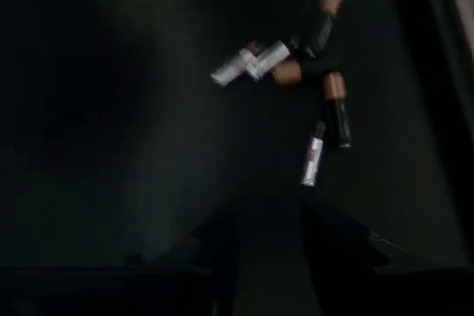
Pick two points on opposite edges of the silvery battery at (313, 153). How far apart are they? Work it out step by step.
Physical span ≈ 4.6 cm
Endpoints: (307, 186), (321, 121)
Span in pixels = sqrt((321 - 307)^2 + (186 - 121)^2) = 66 px
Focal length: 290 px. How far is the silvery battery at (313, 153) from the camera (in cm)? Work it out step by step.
Distance = focal length * physical span / span in pixels = 290 * 4.6 / 66 = 20.2 cm
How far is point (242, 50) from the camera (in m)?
0.21
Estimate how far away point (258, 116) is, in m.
0.20
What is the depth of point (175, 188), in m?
0.20
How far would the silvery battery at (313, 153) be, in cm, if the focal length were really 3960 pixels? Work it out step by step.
Distance = focal length * physical span / span in pixels = 3960 * 4.6 / 66 = 276.0 cm
